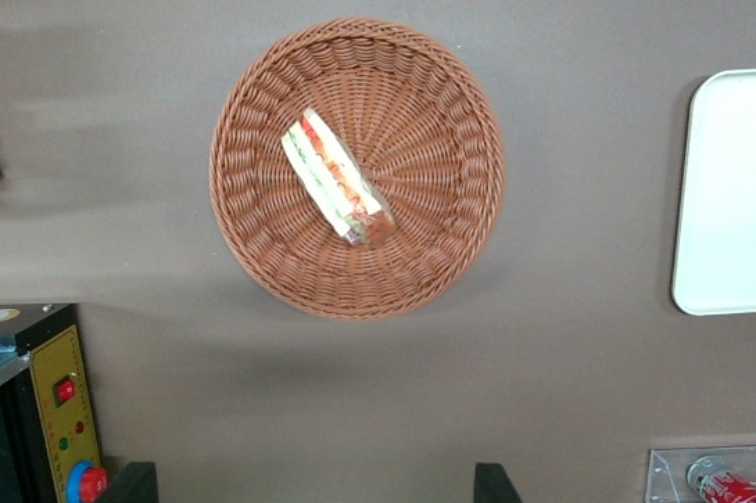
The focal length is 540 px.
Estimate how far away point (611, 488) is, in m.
0.69
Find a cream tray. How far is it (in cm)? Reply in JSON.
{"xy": [746, 196], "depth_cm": 59.1}
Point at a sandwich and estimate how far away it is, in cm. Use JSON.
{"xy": [336, 178], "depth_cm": 49.3}
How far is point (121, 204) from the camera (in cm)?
59.5
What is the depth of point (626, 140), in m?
0.58
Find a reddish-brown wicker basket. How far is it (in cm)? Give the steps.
Position in the image: (261, 239)
Edges: (357, 18), (357, 319)
Apparent span = 319 − 18 = 301 px
Actual span ≈ 29.2 cm
Depth = focal length × actual span ÷ apparent span = 540 × 29.2 ÷ 301 = 52.4 cm
